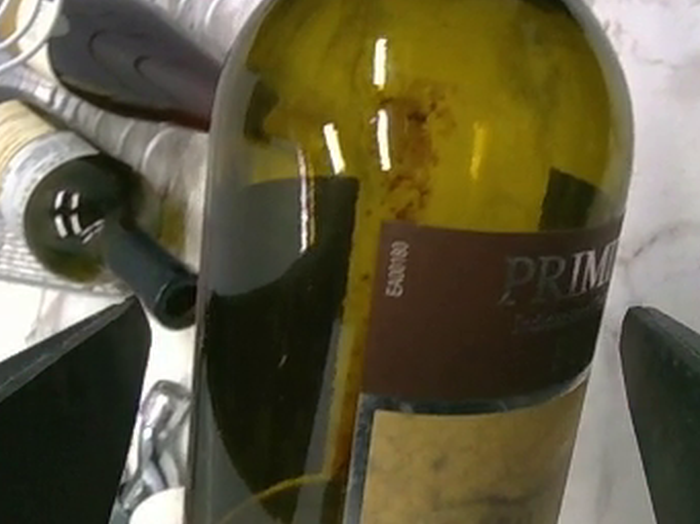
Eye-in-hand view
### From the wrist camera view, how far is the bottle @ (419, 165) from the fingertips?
~4.6 centimeters

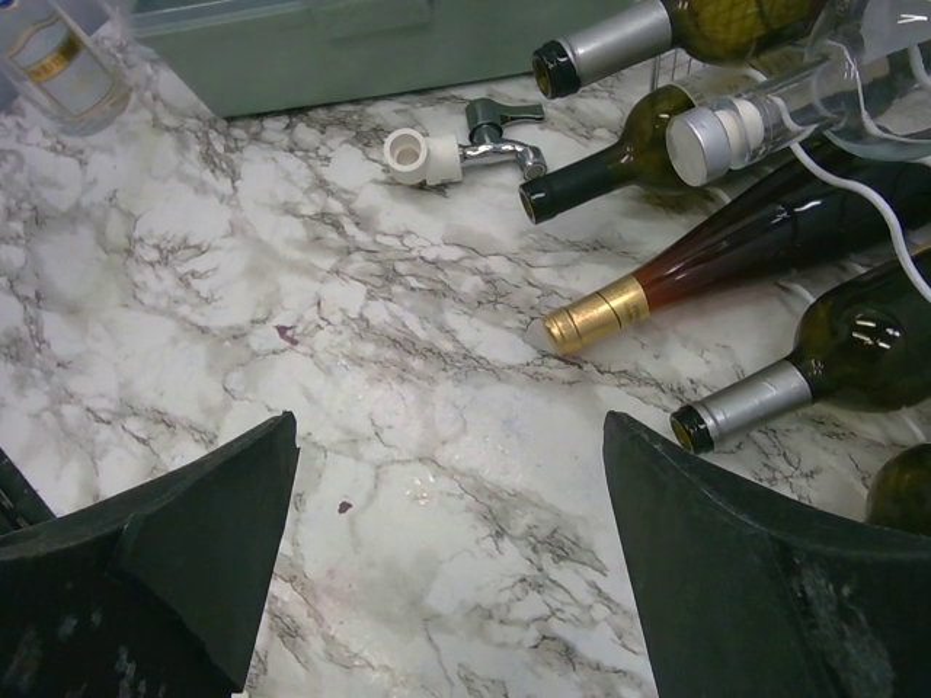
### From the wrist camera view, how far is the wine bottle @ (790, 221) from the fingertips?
~28.6 centimeters

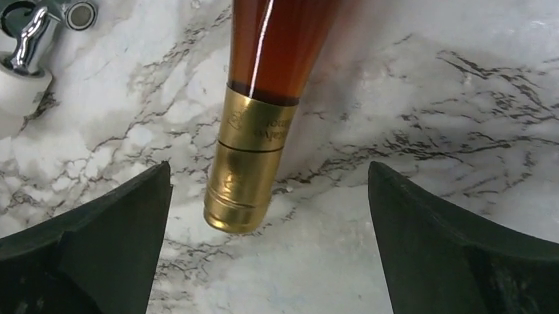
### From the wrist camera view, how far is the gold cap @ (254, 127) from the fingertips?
~1.8 centimeters

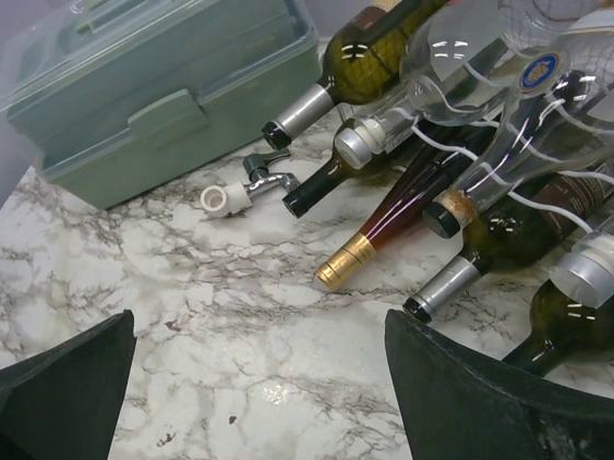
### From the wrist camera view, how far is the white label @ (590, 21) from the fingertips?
~31.3 centimeters

